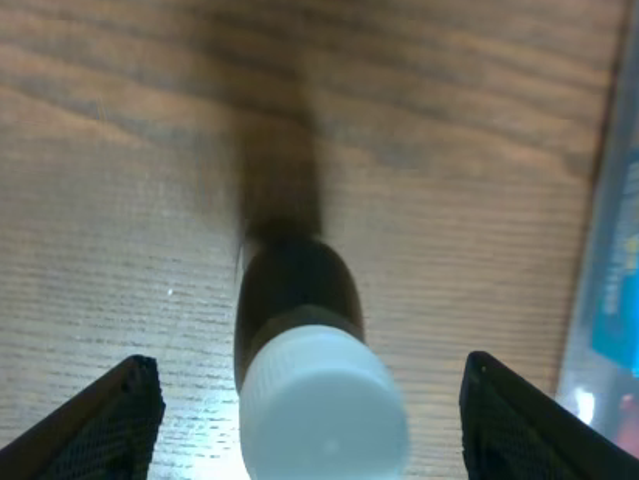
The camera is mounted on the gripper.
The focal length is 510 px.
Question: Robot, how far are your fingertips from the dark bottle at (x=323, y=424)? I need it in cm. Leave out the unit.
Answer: 1.4

